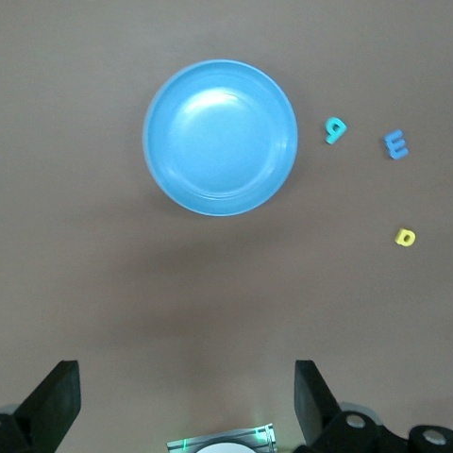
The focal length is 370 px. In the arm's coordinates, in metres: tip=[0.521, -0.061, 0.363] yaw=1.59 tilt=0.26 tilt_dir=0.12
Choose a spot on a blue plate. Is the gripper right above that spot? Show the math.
Blue plate: at (221, 138)
Going straight down, the gripper lands at: (195, 188)
Error right in the picture ≈ 0.036 m
Error up in the picture ≈ 0.066 m
Picture right, in the arm's axes = (cos(yaw), sin(yaw)) = (cos(1.59), sin(1.59)) = (-0.019, 1.000)
Picture up, in the arm's axes = (-sin(yaw), cos(yaw)) = (-1.000, -0.019)
Move = error right × picture right + error up × picture up = 0.036 × (-0.019, 1.000) + 0.066 × (-1.000, -0.019) = (-0.067, 0.035) m
Target = tip + move = (0.521, -0.061) + (-0.067, 0.035) = (0.454, -0.026) m
Distance to move = √((-0.067)² + 0.035²) = 0.076 m
Lined up (within 0.02 m)? 0.076 ≥ 0.02, so no
